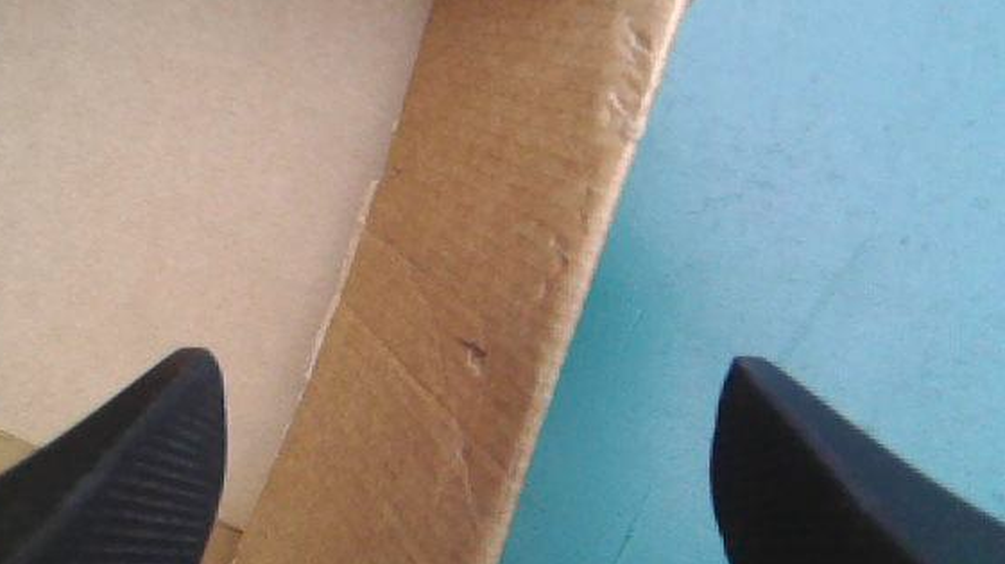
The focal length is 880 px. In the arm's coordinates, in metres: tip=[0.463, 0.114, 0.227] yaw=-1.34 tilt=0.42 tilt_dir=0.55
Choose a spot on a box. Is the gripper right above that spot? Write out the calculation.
Box: at (273, 79)
Going straight down, the gripper lands at: (493, 370)
Gap right in the image: about -0.078 m
Gap up in the image: about 0.067 m
Image right, in the arm's axes = (cos(yaw), sin(yaw)) = (cos(-1.34), sin(-1.34)) = (0.229, -0.973)
Image up, in the arm's axes = (-sin(yaw), cos(yaw)) = (0.973, 0.229)
Move = gap right * image right + gap up * image up = -0.078 * (0.229, -0.973) + 0.067 * (0.973, 0.229) = (0.047, 0.091) m
Target = tip + move = (0.463, 0.114) + (0.047, 0.091) = (0.510, 0.205) m
Distance to move = sqrt(0.047^2 + 0.091^2) = 0.102 m
Lined up (within 0.02 m)? 0.102 >= 0.02, so no
